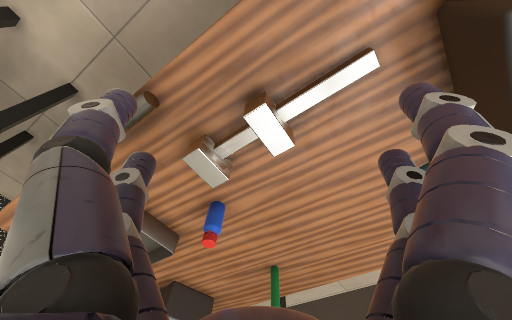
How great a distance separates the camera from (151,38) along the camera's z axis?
941mm

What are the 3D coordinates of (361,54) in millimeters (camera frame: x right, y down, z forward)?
(128, -128, 279)

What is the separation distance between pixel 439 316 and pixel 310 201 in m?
0.397

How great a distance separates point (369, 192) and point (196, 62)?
1.177 feet

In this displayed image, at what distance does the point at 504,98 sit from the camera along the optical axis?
0.225 metres

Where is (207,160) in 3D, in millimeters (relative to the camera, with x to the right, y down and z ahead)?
(-71, 1, 336)

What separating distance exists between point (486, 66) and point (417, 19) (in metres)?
0.090

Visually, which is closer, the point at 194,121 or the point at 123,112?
the point at 123,112

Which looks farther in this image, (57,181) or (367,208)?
(367,208)

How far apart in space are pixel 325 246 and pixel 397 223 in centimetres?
40.1

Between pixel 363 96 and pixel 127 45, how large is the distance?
3.332ft

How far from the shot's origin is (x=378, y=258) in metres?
0.530

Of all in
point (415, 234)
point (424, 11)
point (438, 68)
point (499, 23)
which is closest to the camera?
point (415, 234)

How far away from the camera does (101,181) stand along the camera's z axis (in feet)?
0.293

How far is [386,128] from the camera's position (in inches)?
13.55

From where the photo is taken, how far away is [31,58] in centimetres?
100.6

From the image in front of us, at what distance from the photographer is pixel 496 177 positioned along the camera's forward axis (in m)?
0.075

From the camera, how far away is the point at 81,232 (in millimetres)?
63

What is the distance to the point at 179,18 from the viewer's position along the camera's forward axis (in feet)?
2.942

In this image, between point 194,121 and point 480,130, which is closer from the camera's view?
point 480,130

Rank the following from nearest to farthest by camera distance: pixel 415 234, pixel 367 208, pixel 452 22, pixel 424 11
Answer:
pixel 415 234
pixel 452 22
pixel 424 11
pixel 367 208

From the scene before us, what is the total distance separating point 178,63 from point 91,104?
0.585 ft

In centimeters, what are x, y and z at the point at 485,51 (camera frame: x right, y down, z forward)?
(21.6, -10.2, 21.7)
